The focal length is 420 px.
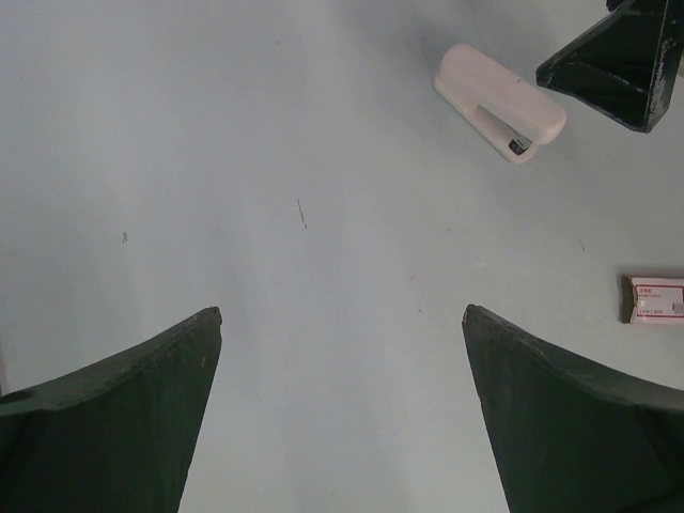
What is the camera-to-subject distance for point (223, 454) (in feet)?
1.030

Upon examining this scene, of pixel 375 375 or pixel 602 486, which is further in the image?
pixel 375 375

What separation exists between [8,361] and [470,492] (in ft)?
1.202

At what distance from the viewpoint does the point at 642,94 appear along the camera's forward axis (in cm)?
22.0

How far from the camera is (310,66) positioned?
34.2 centimetres

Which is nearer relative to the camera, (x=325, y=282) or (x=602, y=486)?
(x=602, y=486)

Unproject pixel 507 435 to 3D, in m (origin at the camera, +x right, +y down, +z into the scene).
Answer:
(0.043, 0.047, 0.111)

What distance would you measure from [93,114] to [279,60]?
0.153 m

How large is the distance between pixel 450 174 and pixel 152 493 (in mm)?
310

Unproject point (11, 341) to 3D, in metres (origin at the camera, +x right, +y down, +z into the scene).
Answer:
(-0.247, 0.060, 0.306)

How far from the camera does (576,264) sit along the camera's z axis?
13.83 inches

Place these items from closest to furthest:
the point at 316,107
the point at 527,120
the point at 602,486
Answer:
the point at 602,486 → the point at 527,120 → the point at 316,107

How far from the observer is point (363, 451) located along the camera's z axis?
0.324m

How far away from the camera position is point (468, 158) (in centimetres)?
34.9

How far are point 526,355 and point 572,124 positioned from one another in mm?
332

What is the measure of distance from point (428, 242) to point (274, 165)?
13.9 cm

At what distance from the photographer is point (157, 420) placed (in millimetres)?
97

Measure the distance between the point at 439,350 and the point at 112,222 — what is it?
0.900 feet

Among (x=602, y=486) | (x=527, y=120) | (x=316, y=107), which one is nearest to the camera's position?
(x=602, y=486)

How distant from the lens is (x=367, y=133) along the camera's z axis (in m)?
0.342

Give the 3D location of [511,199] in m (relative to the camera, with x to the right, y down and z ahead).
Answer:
(0.139, -0.051, 0.350)

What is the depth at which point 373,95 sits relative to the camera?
0.345 meters

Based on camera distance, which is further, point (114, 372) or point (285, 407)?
point (285, 407)
